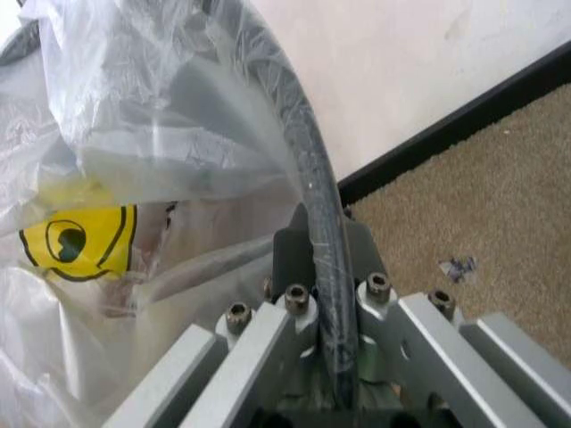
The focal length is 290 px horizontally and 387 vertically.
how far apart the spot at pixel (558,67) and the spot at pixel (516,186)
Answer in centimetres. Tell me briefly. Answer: Around 14.0 cm, point to point.
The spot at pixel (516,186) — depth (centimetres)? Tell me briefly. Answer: I'd estimate 39.5 cm.
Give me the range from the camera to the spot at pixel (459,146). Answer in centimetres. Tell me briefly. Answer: It's 45.6 cm away.
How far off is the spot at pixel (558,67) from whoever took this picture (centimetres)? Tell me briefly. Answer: Its depth is about 39.7 cm.
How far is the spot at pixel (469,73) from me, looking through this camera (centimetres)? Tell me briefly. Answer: It's about 40.0 cm away.
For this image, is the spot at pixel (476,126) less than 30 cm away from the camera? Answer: No.
